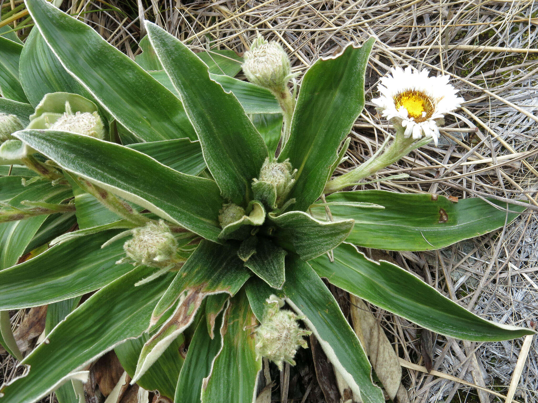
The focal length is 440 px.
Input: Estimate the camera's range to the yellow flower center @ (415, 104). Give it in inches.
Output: roughly 8.9 in
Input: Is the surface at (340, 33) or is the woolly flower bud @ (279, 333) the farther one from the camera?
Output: the surface at (340, 33)
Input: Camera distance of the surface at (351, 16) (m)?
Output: roughly 0.316 m
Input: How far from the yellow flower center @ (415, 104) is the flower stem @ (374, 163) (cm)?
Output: roughly 3.6 cm
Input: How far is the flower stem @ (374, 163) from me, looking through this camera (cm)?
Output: roughly 22.7 cm
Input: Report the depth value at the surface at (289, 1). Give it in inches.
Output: roughly 13.2 in
